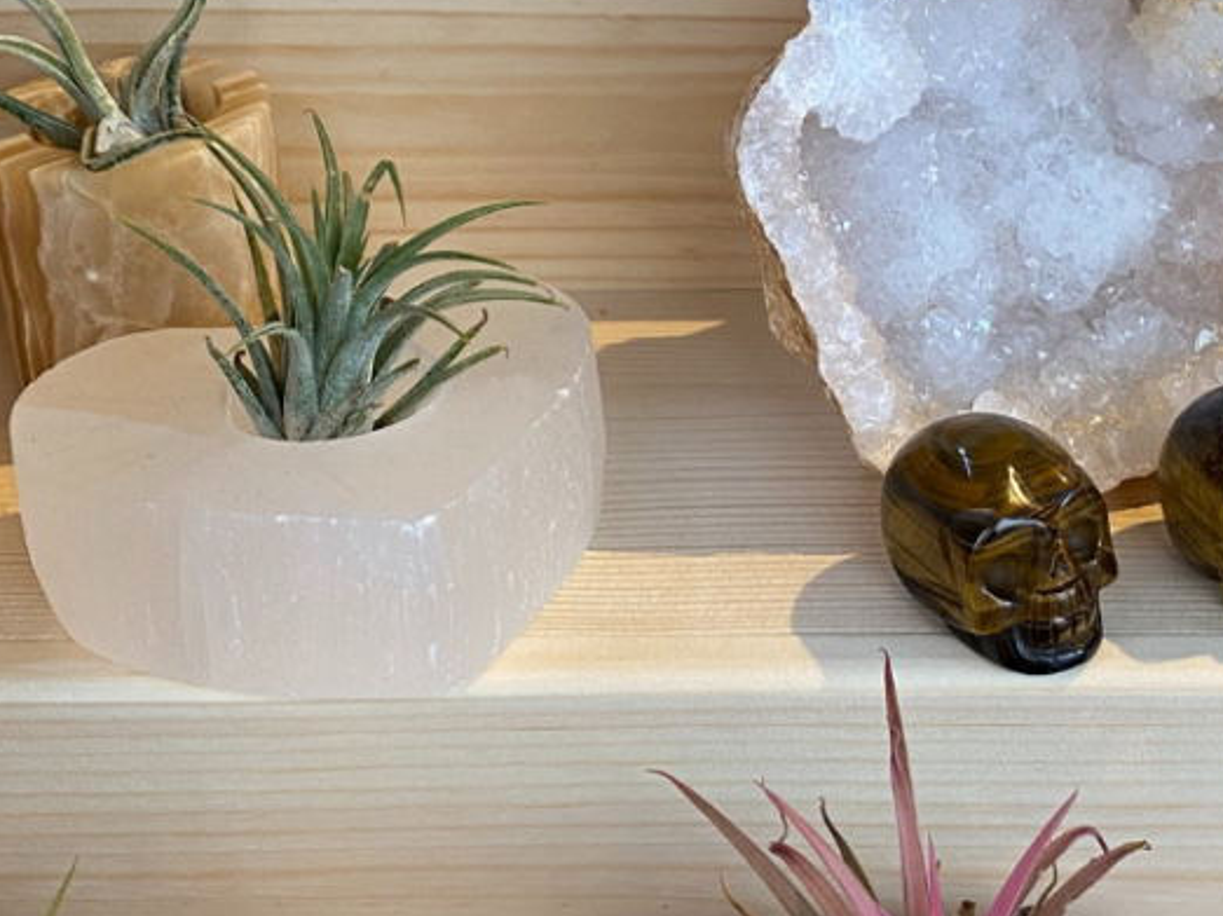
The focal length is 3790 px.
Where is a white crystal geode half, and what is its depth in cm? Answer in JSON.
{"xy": [1104, 122], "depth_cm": 71.2}
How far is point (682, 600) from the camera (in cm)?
67.5
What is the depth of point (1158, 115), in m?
0.707
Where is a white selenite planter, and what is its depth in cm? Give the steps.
Position in the image: (310, 516)
Opposite edges: (26, 525), (598, 502)
Apparent size = sqrt((598 - 26)^2 + (525 - 502)^2) = 572 px
Real size: about 9.8 cm
Distance = focal length * real size / apparent size = 3790 * 9.8 / 572 = 64.9 cm
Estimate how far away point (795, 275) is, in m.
0.674
